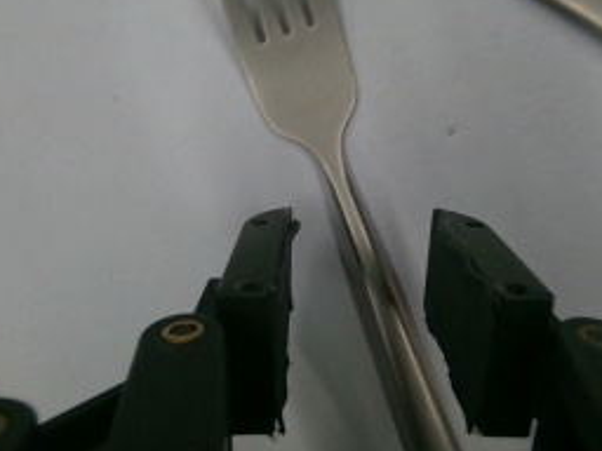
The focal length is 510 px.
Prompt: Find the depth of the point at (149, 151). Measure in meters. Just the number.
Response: 0.117

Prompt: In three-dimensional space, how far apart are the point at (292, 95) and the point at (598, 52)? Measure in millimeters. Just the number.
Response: 72

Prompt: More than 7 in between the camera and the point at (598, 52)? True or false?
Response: False.

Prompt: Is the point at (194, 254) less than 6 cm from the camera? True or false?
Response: False.

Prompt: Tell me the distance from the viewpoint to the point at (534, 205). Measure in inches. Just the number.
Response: 4.7

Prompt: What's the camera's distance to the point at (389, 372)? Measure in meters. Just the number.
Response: 0.120

